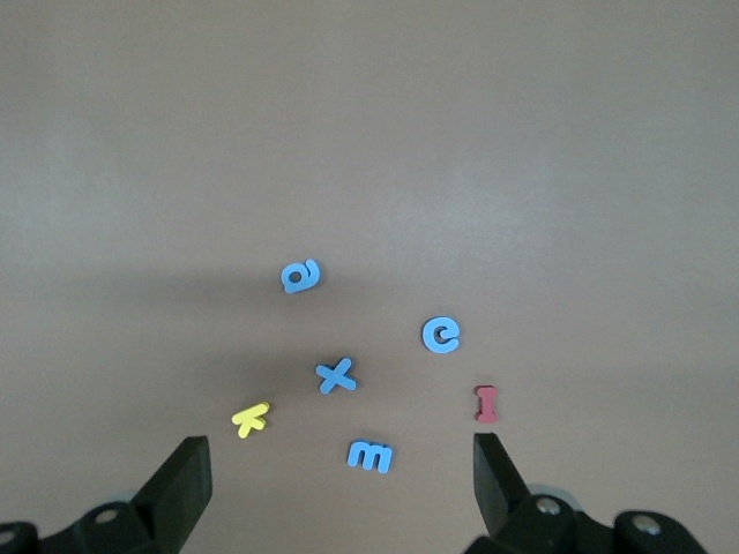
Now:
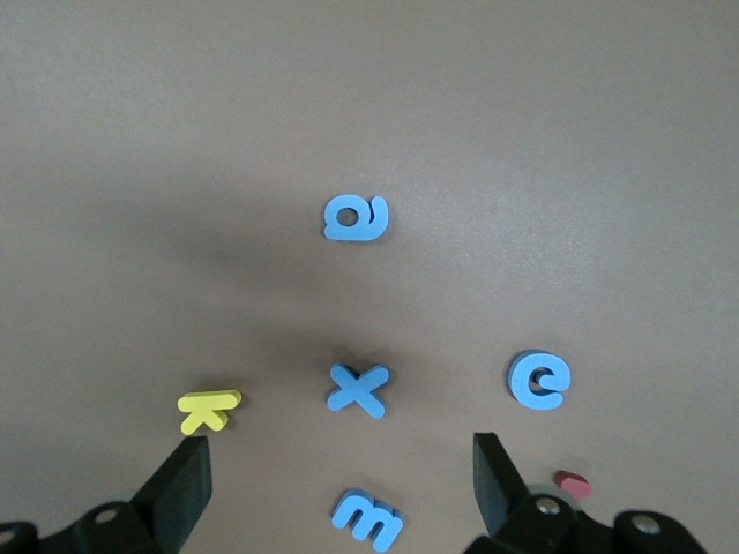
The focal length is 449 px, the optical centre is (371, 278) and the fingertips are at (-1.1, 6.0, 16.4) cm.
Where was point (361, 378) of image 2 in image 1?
[335, 368]
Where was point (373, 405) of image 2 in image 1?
[348, 382]
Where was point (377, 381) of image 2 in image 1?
[345, 367]
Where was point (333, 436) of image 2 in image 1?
[331, 410]
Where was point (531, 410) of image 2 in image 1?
[442, 354]
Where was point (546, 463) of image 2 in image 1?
[465, 384]
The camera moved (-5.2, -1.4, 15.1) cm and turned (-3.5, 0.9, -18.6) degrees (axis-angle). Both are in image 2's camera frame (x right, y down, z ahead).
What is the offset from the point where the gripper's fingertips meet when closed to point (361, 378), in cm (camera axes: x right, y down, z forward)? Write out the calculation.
In image 1: (335, 368)
Lens distortion: small
Without the rotation = (335, 368) rotated by (3.5, -0.9, 18.6) degrees = (306, 323)
Shift in x = 306 - 361 = -55 px
Pixels from centre = 306 - 371 = -65 px
Depth = (focal length * move right - pixels from centre * move ahead) / shift = (449 * (-5.2) - (-65) * 15.1) / (-55) = (-2334.8 - (-981.5)) / (-55) = -1353.3 / (-55) = 24.6 cm
Right of the camera = (x - centre x) * depth / focal length = (361 - 371) * 24.6 / 449 = -0.5 cm
Down from the camera = (y - centre y) * depth / focal length = (378 - 278) * 24.6 / 449 = 5.5 cm
Offset = (right, down, depth) - fingertips = (-0.5, 5.5, 24.6) - (-1.1, 6.0, 16.4) = (0.6, -0.5, 8.2) cm
Is that point where the fingertips would close? no
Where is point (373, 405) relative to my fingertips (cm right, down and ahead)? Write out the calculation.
In image 1: (348, 382)
Lens distortion: small
Without the rotation = (348, 382) rotated by (3.5, -0.9, 18.6) degrees = (314, 340)
Shift in y = 340 - 405 = -65 px
Pixels from centre = 340 - 278 = 62 px
Depth = (focal length * move down - pixels from centre * move ahead) / shift = (449 * (-1.4) - 62 * 15.1) / (-65) = (-628.6 - 936.2) / (-65) = -1564.8 / (-65) = 24.1 cm
Right of the camera = (x - centre x) * depth / focal length = (373 - 371) * 24.1 / 449 = 0.1 cm
Down from the camera = (y - centre y) * depth / focal length = (405 - 278) * 24.1 / 449 = 6.8 cm
Offset = (right, down, depth) - fingertips = (0.1, 6.8, 24.1) - (-1.1, 6.0, 16.4) = (1.2, 0.8, 7.7) cm
Is that point where the fingertips would close? no
